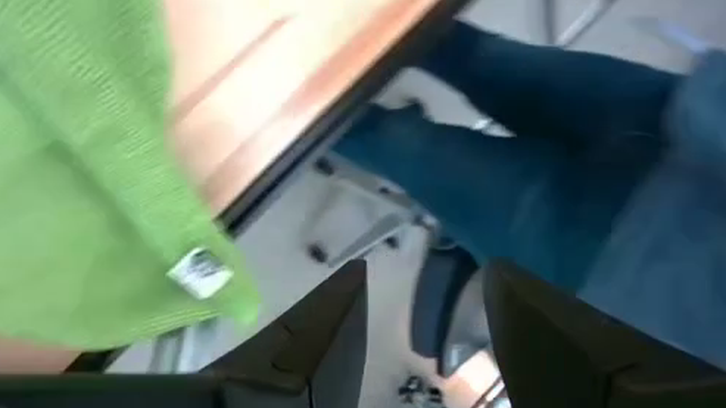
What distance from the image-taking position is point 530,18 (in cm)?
157.9

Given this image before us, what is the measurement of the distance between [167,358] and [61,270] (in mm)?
66

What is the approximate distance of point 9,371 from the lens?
221 millimetres

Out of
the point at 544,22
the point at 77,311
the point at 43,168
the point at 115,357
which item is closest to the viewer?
the point at 43,168

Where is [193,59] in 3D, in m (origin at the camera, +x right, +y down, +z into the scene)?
(-0.067, -0.057, 0.190)

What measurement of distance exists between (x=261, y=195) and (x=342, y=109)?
63mm

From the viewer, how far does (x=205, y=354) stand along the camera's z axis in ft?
0.76

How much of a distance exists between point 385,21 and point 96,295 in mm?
193

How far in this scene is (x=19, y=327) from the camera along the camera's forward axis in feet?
0.70

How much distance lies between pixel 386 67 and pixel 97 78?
14.0 centimetres

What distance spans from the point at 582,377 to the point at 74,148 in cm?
18.9

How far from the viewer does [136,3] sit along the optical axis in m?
0.17

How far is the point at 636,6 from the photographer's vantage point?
1.88 meters

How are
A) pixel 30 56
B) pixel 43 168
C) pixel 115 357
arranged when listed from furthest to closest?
pixel 115 357 → pixel 43 168 → pixel 30 56

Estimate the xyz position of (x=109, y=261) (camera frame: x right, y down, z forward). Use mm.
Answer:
(-116, 26, 222)

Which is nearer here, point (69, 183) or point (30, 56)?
point (30, 56)

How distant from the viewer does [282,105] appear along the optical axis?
0.753 feet

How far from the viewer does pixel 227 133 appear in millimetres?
220

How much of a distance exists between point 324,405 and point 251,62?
0.17 meters

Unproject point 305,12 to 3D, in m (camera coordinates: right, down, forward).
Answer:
(-0.025, -0.084, 0.208)

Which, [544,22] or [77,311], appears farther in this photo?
[544,22]

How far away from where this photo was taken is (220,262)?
23.2 centimetres

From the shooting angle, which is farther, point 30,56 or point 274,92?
point 274,92
